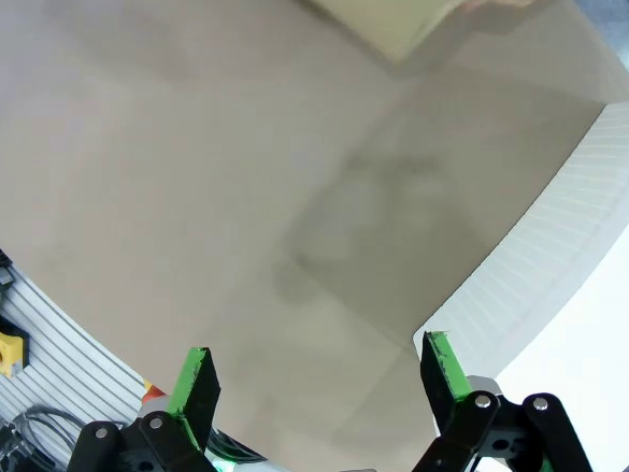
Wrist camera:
In camera coordinates, the spot at pixel (325, 433) has a depth of 38.8 centimeters.
In this image, the depth of the spot at pixel (61, 300) is roughly 35.9 centimeters.
The distance from the camera to the spot at pixel (112, 331) is 36.6 centimeters.
From the look of it, the spot at pixel (89, 252) is 34.6 centimeters from the camera.
The vector from the spot at pixel (175, 69) to the spot at pixel (61, 300) has a length of 26.9 centimeters.
Between the spot at pixel (258, 231) and the spot at pixel (89, 252), the distance is 17.7 centimeters.
